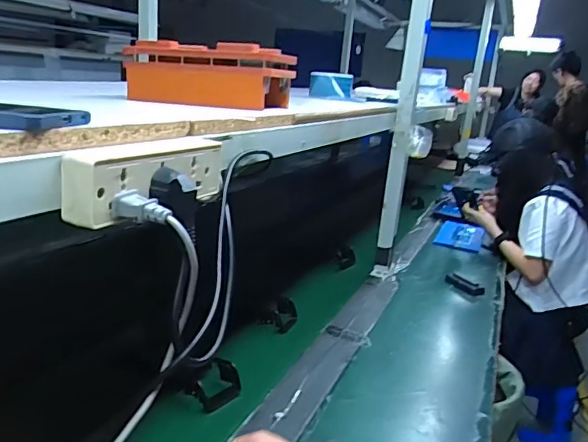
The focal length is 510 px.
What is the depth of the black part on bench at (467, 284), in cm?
139.6
